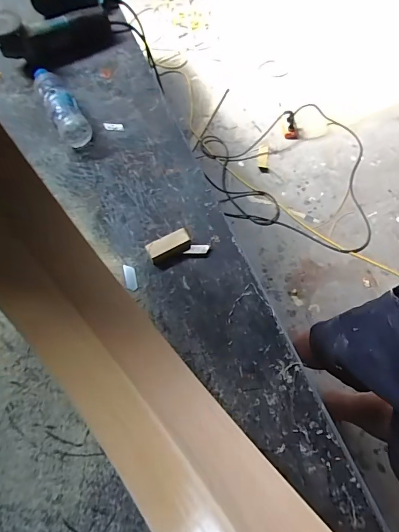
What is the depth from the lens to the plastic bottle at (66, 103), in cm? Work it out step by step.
Edges: (39, 68), (83, 147)
Physical size across the line of sight ≈ 19.2 cm
Size in pixels = √((83 - 39)² + (147 - 68)²) = 90 px
Focal length ≈ 360 px
Depth = focal length · physical size / size in pixels = 360 · 19.2 / 90 = 76.8 cm
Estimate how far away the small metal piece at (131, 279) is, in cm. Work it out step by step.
Edges: (128, 265), (133, 291)
Physical size across the line of sight ≈ 4.7 cm
Size in pixels = √((133 - 128)² + (291 - 265)²) = 26 px
Depth = focal length · physical size / size in pixels = 360 · 4.7 / 26 = 65.1 cm
